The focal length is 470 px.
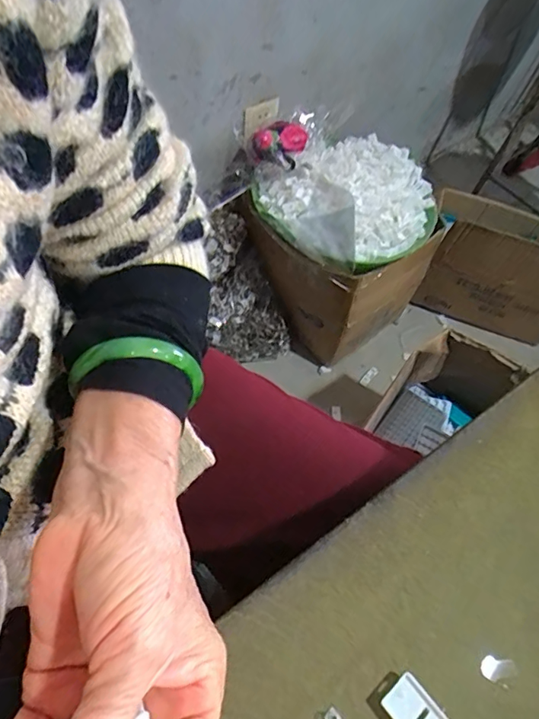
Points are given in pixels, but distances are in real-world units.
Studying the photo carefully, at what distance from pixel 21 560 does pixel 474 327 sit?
124.7 centimetres

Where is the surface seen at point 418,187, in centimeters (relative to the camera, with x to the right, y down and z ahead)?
(32.3, -37.2, 102.4)

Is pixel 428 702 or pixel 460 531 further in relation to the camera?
pixel 460 531

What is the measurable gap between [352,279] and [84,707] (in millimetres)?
822

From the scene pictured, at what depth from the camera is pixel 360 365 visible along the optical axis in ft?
3.879

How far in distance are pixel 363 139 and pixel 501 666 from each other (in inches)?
42.64

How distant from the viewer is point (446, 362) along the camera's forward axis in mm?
926

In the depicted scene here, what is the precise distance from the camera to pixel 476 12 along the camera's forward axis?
1.206 metres

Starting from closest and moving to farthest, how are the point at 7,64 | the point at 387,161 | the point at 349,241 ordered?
the point at 7,64 < the point at 349,241 < the point at 387,161

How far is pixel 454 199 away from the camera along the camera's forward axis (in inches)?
49.66

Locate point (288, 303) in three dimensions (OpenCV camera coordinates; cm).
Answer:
(4.3, -13.0, 109.4)

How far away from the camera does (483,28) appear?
1286mm

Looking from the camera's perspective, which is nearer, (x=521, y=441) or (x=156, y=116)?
(x=156, y=116)

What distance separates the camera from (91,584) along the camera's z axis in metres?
0.172

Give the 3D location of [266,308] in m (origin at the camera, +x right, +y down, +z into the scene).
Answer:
(-0.006, -0.120, 1.107)

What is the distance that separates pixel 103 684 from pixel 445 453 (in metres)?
0.226

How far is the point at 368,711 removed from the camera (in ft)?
0.739

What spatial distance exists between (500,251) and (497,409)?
868 mm

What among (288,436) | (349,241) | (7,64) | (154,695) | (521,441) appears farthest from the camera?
(349,241)

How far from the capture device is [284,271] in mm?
1006

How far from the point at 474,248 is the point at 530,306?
202mm

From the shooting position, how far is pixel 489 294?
1145 mm
